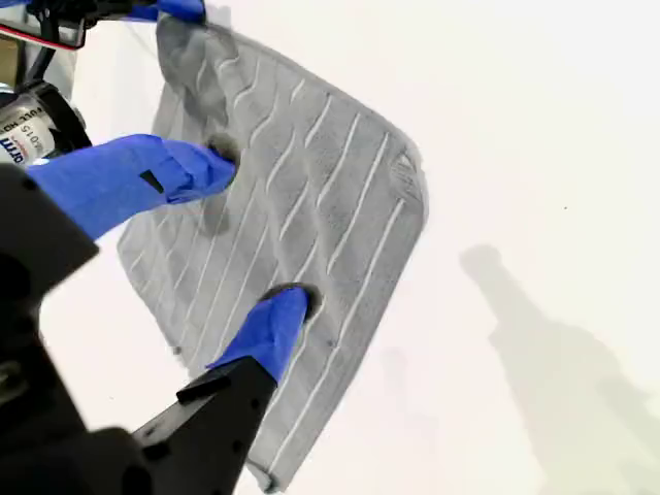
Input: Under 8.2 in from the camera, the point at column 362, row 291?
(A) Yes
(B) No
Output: B
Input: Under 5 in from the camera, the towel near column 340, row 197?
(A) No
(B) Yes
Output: A
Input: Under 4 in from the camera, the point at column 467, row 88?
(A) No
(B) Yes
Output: A
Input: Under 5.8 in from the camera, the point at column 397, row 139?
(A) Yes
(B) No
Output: B
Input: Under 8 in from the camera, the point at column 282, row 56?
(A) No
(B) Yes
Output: A
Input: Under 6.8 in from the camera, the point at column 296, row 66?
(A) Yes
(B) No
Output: B
